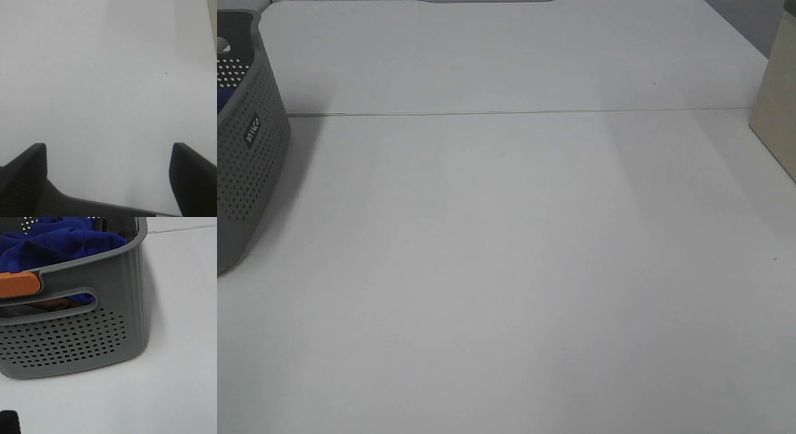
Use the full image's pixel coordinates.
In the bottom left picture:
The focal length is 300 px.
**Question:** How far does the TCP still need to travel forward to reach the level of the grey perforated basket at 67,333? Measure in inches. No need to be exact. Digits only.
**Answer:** 10

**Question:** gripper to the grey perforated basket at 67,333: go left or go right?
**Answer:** left

